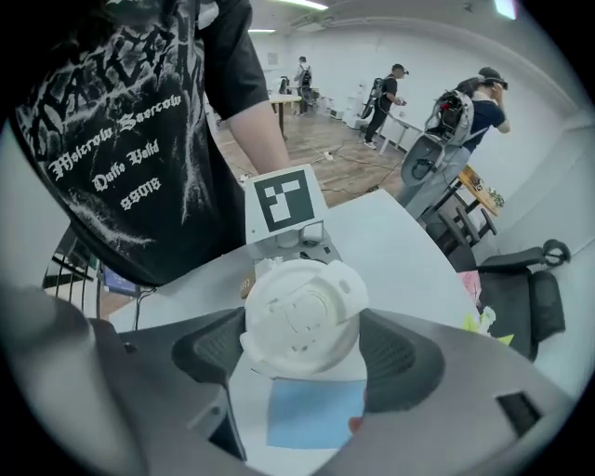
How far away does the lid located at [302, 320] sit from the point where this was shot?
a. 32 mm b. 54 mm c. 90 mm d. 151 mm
c

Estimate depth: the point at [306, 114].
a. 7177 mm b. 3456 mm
b

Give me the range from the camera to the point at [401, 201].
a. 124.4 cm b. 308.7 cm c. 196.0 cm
a

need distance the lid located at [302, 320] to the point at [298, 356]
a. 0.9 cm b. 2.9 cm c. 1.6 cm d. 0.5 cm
b

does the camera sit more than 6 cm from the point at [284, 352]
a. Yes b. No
a

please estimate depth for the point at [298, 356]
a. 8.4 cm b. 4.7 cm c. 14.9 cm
a

